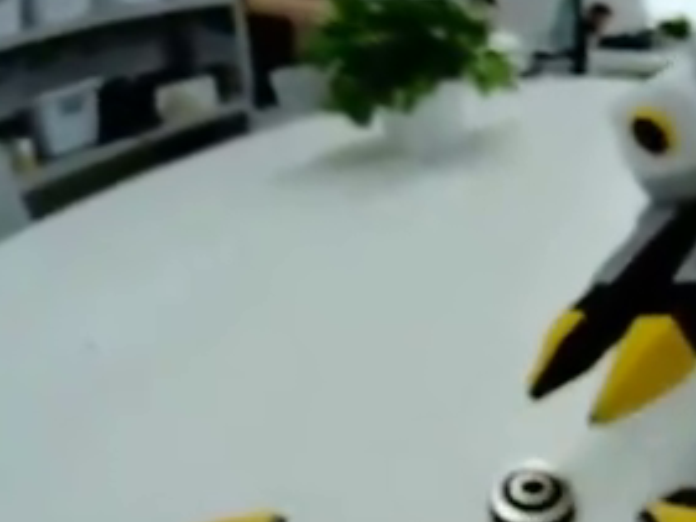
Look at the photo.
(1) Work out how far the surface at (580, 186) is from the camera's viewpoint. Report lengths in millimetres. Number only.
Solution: 647
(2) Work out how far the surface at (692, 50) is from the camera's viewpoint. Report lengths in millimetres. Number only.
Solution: 196
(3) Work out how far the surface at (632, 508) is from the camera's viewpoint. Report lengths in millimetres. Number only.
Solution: 216
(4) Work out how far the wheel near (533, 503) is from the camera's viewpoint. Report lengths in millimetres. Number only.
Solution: 216
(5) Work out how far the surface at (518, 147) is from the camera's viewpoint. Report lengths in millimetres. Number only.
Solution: 864
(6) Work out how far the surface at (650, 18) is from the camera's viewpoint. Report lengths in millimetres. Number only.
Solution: 3900
